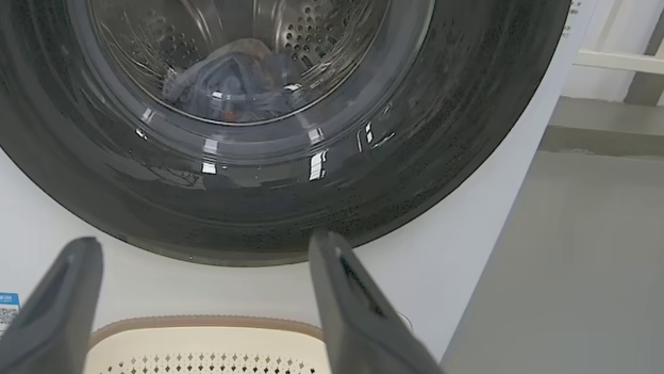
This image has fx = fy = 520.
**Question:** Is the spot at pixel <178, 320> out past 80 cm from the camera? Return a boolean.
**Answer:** false

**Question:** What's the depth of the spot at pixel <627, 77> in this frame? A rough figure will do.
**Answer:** Close to 159 cm.

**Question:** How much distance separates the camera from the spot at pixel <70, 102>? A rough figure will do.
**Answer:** I'd estimate 39 cm.

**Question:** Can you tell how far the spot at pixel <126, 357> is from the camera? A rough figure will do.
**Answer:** The spot at pixel <126, 357> sits about 50 cm away.

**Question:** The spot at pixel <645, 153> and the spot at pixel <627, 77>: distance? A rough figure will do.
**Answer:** Straight line: 23 cm.

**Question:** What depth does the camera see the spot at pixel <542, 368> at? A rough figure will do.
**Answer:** 76 cm from the camera.

